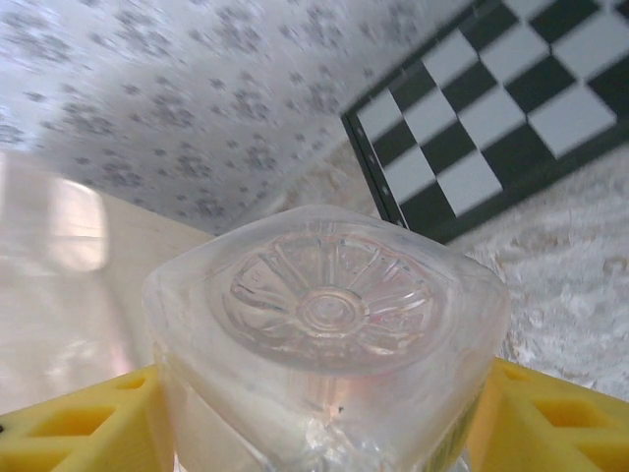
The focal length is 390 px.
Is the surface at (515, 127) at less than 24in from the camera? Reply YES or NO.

YES.

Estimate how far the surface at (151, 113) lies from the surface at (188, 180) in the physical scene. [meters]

About 0.111m.

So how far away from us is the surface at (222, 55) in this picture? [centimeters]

About 38.6cm.

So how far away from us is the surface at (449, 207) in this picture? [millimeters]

About 310mm.

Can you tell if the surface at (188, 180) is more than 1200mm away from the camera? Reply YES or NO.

NO.

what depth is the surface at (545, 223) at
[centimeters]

About 29.7cm.

